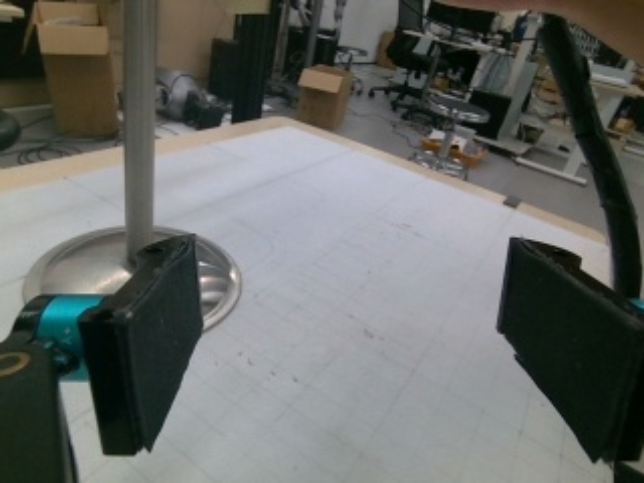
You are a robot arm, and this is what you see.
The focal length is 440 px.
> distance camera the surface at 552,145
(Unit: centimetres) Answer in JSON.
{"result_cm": 376.8}
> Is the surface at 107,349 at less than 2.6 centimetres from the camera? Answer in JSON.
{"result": false}
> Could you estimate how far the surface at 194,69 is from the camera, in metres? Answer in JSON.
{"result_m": 2.872}
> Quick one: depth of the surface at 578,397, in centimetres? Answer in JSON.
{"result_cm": 7.8}
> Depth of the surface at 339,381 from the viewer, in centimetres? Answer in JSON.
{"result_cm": 27.2}
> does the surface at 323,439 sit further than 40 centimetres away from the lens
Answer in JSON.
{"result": false}
